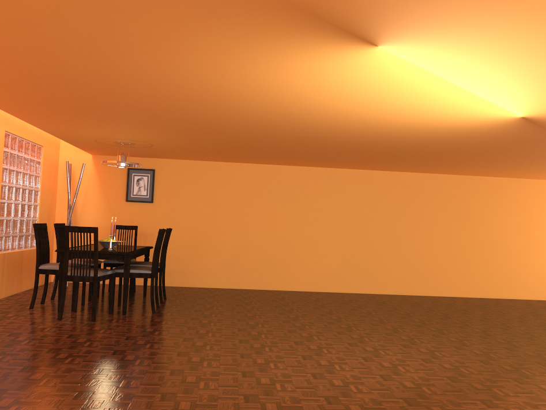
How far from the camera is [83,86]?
3.26m

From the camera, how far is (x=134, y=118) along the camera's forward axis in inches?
165

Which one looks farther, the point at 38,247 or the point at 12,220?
the point at 12,220

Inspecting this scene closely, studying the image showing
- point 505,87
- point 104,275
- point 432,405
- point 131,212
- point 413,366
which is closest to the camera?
point 432,405

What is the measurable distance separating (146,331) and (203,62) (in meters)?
2.34

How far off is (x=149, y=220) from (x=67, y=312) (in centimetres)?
235

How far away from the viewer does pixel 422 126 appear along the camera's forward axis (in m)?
4.03

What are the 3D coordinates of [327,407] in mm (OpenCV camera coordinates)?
(268, 1002, 2534)

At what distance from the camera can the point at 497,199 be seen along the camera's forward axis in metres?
7.31

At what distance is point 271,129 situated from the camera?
444cm

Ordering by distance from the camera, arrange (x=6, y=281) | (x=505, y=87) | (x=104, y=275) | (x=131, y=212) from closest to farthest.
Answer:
(x=505, y=87), (x=104, y=275), (x=6, y=281), (x=131, y=212)

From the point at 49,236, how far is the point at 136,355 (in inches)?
152

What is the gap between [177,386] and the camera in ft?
9.04

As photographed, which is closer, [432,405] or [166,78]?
[432,405]

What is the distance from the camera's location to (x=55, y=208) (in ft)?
22.2

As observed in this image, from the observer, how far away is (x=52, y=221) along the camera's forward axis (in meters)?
6.66

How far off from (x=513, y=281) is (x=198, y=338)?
5233 mm

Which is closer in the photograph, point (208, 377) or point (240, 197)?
point (208, 377)

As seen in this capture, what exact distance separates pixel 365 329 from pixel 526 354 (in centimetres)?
128

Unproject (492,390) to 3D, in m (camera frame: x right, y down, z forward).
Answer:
(1.26, 1.06, 2.95)

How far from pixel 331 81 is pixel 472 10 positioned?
1.07m

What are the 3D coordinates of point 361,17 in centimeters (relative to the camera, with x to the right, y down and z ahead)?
(34, -73, 200)

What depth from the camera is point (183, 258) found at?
22.6 ft
